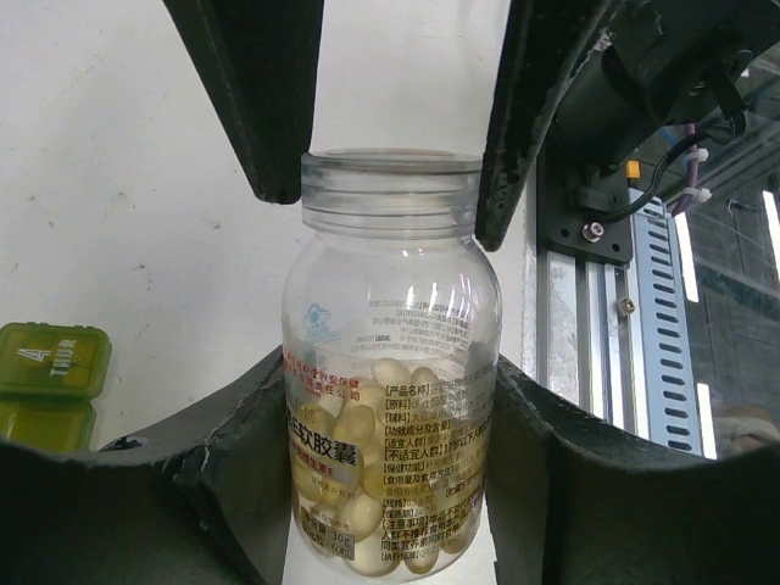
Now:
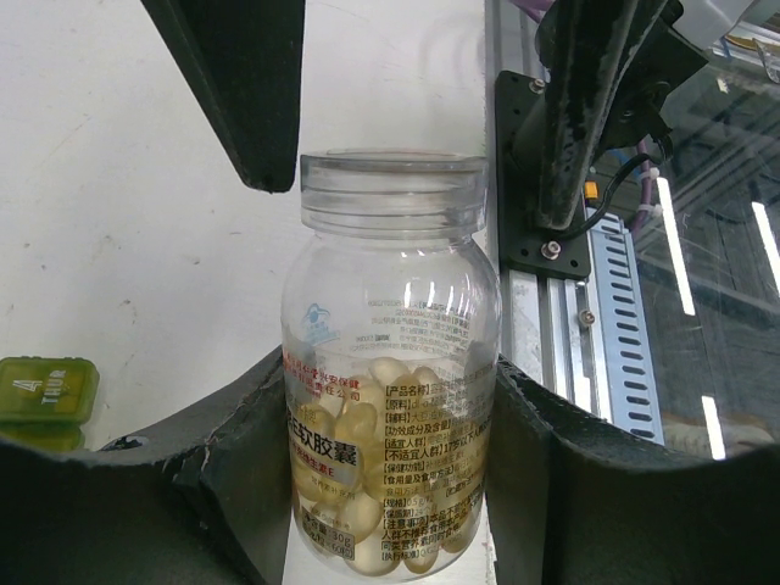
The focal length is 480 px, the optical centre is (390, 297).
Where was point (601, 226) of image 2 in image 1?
[644, 208]
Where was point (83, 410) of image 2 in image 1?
[94, 383]
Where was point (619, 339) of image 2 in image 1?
[658, 330]
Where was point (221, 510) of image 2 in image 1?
on the gripper
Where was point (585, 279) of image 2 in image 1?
[626, 265]
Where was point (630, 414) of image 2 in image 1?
[666, 410]
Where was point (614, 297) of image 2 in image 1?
[655, 286]
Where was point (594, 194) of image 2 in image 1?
[636, 174]
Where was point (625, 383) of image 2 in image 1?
[663, 377]
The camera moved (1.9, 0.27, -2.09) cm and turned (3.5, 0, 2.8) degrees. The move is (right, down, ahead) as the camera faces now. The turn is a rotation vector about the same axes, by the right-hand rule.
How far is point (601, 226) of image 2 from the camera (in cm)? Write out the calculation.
In image 1: (644, 208)
Lens distortion: small
Without the rotation = (644, 208) rotated by (-3.5, 0, -2.8) degrees = (638, 226)
Shift in x = 638 - 601 = 37 px
Pixels from centre = 638 - 390 = 248 px
Depth = (focal length · move right - pixels from centre · move ahead) / shift = (480 · 1.9 - 248 · (-2.09)) / 37 = (912 - (-518.32)) / 37 = 1430.32 / 37 = 38.7 cm
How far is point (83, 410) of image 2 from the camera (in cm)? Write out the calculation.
In image 1: (94, 383)
Lens distortion: small
Without the rotation = (94, 383) rotated by (-3.5, 0, -2.8) degrees = (95, 428)
Shift in y = 428 - 410 = 18 px
Pixels from centre = 428 - 297 = 131 px
Depth = (focal length · move down - pixels from centre · move ahead) / shift = (480 · 0.27 - 131 · (-2.09)) / 18 = (129.6 - (-273.79)) / 18 = 403.39 / 18 = 22.4 cm
